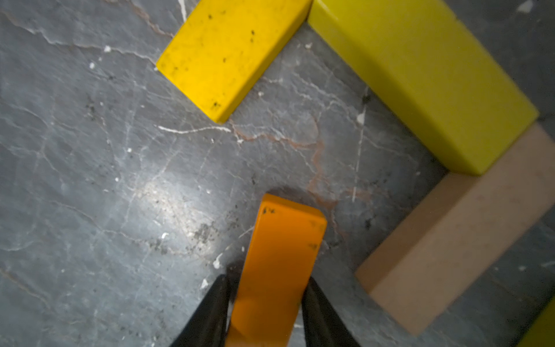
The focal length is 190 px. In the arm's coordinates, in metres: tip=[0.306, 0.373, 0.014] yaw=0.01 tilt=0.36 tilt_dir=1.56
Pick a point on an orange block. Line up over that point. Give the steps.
Orange block: pixel (290, 228)
Spot straight below the gripper: (268, 284)
Error right in the picture ≈ 0.007 m
Error up in the picture ≈ 0.031 m
Picture right, in the arm's axes = (cos(yaw), sin(yaw)) = (cos(0.01), sin(0.01)) = (1.000, 0.010)
Picture up, in the arm's axes = (-sin(yaw), cos(yaw)) = (-0.010, 1.000)
Move = error right × picture right + error up × picture up = 0.007 × (1.000, 0.010) + 0.031 × (-0.010, 1.000) = (0.007, 0.031) m
Target = tip + move = (0.306, 0.373) + (0.007, 0.031) = (0.313, 0.404) m
Length of the move = √(0.007² + 0.031²) = 0.032 m
Lined up before the move (within 0.02 m)? 0.032 ≥ 0.02, so no
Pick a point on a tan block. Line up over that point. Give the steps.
Tan block: pixel (475, 214)
Spot straight below the gripper: (268, 284)
Error right in the picture ≈ 0.081 m
Error up in the picture ≈ 0.037 m
Picture right, in the arm's axes = (cos(yaw), sin(yaw)) = (cos(0.01), sin(0.01)) = (1.000, 0.010)
Picture up, in the arm's axes = (-sin(yaw), cos(yaw)) = (-0.010, 1.000)
Move = error right × picture right + error up × picture up = 0.081 × (1.000, 0.010) + 0.037 × (-0.010, 1.000) = (0.081, 0.038) m
Target = tip + move = (0.306, 0.373) + (0.081, 0.038) = (0.387, 0.411) m
Length of the move = √(0.081² + 0.038²) = 0.089 m
Lined up before the move (within 0.02 m)? 0.089 ≥ 0.02, so no
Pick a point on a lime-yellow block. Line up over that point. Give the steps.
Lime-yellow block: pixel (403, 42)
Spot straight below the gripper: (268, 284)
Error right in the picture ≈ 0.048 m
Error up in the picture ≈ 0.097 m
Picture right, in the arm's axes = (cos(yaw), sin(yaw)) = (cos(0.01), sin(0.01)) = (1.000, 0.010)
Picture up, in the arm's axes = (-sin(yaw), cos(yaw)) = (-0.010, 1.000)
Move = error right × picture right + error up × picture up = 0.048 × (1.000, 0.010) + 0.097 × (-0.010, 1.000) = (0.047, 0.097) m
Target = tip + move = (0.306, 0.373) + (0.047, 0.097) = (0.353, 0.470) m
Length of the move = √(0.047² + 0.097²) = 0.108 m
Lined up before the move (within 0.02 m)? 0.108 ≥ 0.02, so no
